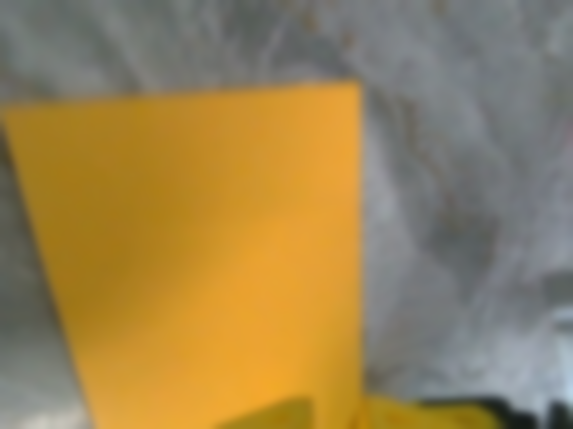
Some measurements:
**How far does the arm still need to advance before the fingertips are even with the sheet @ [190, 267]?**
3 cm

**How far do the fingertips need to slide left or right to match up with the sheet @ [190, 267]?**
4 cm left

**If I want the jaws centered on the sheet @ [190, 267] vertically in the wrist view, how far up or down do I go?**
2 cm up

